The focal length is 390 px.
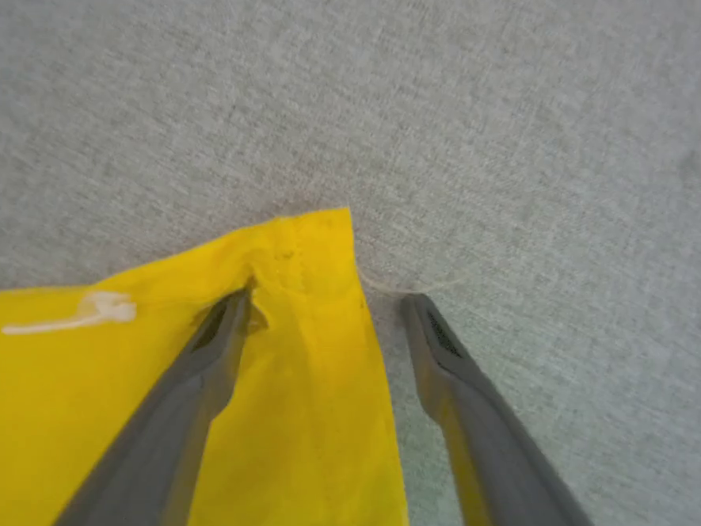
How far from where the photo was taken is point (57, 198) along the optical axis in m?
0.087

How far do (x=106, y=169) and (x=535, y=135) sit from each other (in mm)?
113

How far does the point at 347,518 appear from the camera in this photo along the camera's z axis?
0.328 ft

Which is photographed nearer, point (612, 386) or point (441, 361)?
point (441, 361)

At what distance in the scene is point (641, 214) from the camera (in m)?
0.119

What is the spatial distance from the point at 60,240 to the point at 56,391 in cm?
3.8

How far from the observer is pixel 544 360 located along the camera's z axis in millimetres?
110

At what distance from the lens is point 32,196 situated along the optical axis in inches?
3.36

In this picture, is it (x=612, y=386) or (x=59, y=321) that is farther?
(x=612, y=386)

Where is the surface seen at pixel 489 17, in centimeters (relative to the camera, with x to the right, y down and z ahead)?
(3.8, -6.8, 11.2)

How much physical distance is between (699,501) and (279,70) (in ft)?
0.561

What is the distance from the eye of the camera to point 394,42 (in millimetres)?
105

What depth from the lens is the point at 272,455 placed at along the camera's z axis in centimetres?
9.8

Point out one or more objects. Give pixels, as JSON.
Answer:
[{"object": "loose thread", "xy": [423, 289]}]

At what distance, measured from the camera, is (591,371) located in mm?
113

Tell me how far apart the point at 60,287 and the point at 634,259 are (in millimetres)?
153

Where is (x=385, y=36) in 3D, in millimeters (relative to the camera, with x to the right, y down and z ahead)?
(9, -60, 105)
